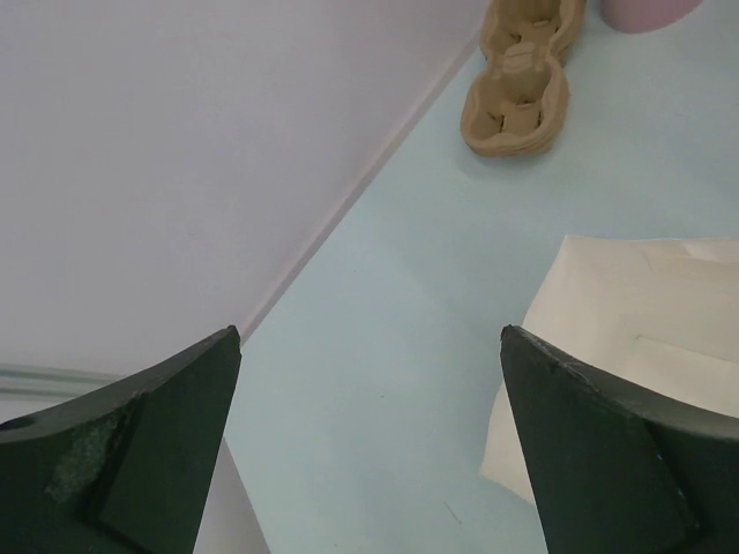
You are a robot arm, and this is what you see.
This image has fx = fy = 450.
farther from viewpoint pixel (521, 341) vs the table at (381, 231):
The table at (381, 231).
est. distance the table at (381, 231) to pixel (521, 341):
49.2 cm.
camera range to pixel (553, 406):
10.5 cm.
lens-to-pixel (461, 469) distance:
46.3 cm.
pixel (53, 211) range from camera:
47.5 cm.
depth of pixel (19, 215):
46.0 cm.
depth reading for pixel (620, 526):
7.8 cm.
